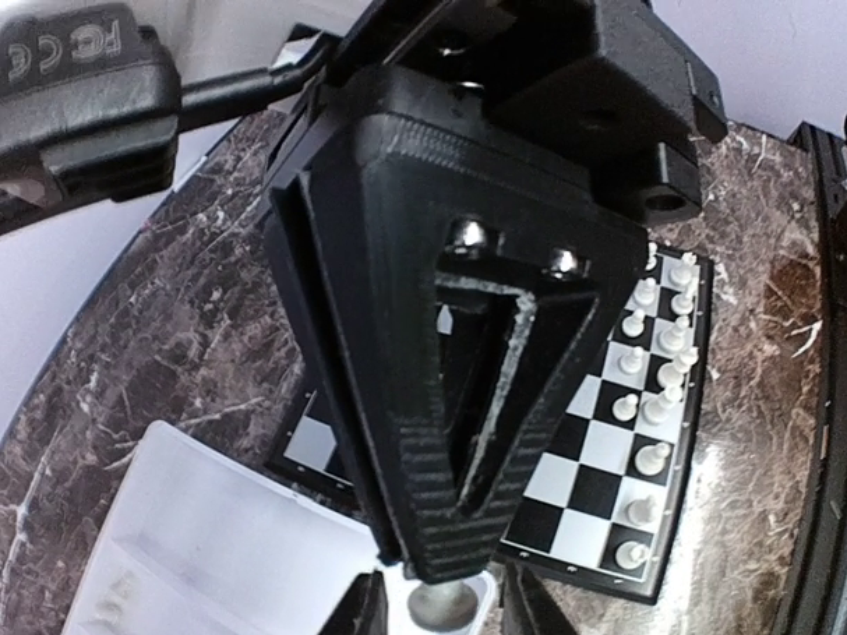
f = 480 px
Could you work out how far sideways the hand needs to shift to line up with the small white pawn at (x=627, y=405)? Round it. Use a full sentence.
The left/right displacement of the small white pawn at (x=627, y=405) relative to the tool tip is 0.13 meters to the right.
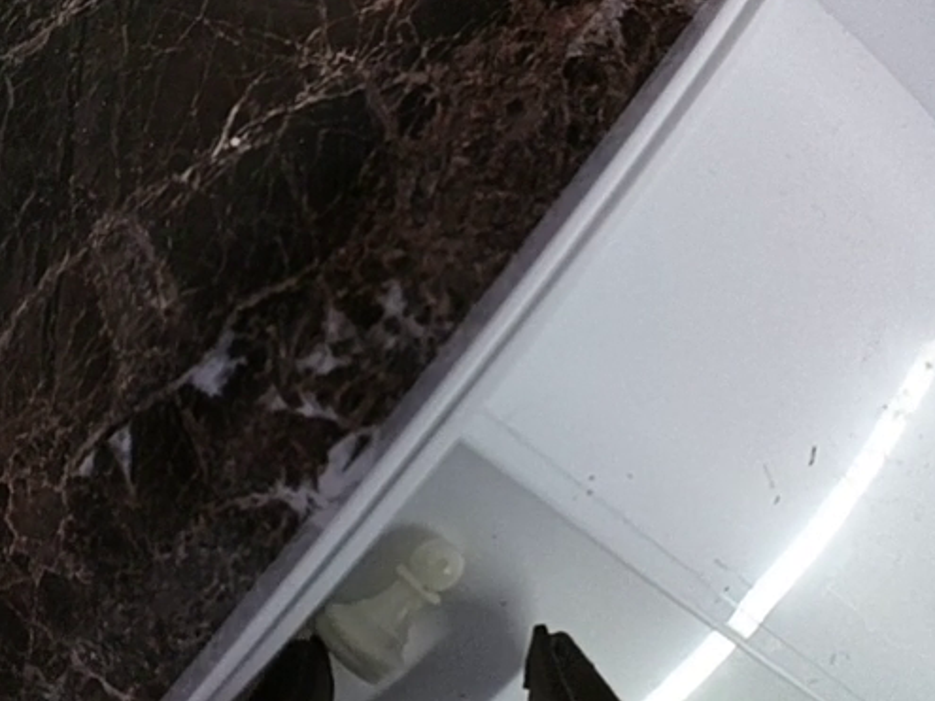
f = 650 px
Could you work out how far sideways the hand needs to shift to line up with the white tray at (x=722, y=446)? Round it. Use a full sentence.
The left/right displacement of the white tray at (x=722, y=446) relative to the tool tip is 0.05 meters to the right.
